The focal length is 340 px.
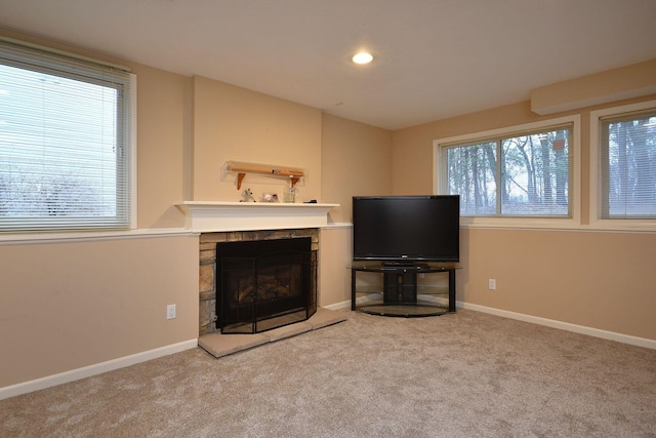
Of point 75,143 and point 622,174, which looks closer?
point 75,143

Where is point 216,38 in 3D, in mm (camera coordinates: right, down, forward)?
(-791, -1283, 2406)

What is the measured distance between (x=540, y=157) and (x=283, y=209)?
2.87 meters

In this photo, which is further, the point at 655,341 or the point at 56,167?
the point at 655,341

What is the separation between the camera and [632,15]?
212 cm

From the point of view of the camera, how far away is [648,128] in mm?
3068

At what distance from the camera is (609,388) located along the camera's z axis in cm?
231

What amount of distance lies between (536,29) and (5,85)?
11.7ft

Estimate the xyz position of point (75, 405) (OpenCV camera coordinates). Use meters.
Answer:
(-1.58, 1.16, 2.11)

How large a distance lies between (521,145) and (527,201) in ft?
2.13

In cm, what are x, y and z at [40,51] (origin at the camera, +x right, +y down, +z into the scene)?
(-200, -116, 236)

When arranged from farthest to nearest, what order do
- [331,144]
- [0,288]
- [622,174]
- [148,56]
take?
[331,144], [622,174], [148,56], [0,288]

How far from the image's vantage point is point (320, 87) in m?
3.33

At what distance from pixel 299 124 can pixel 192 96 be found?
3.87 feet

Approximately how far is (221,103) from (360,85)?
1331 millimetres

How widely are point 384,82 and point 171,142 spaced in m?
2.02

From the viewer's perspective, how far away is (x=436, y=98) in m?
3.68

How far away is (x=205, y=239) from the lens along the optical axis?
3098 mm

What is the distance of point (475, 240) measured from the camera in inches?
165

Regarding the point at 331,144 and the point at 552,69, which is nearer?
the point at 552,69

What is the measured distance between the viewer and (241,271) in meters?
3.26

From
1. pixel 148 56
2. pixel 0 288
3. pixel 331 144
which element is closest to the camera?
pixel 0 288

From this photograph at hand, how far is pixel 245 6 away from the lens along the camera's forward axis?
2047 millimetres
